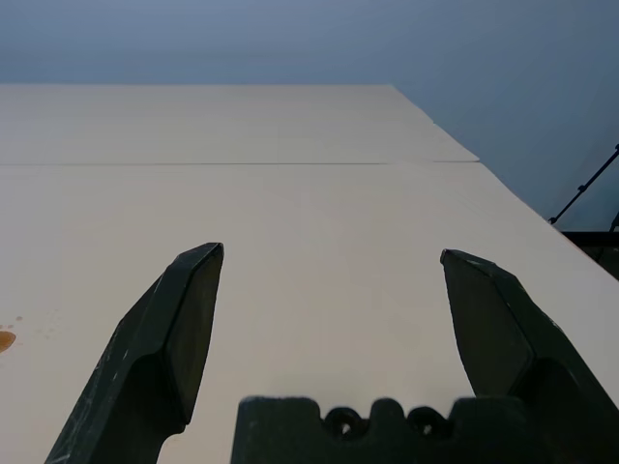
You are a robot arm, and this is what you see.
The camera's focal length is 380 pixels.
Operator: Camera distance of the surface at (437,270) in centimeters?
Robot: 29
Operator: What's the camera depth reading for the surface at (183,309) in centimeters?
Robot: 8
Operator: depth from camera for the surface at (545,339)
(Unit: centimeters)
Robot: 8
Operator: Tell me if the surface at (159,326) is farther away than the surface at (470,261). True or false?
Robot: False.
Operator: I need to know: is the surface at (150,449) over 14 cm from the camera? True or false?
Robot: False.
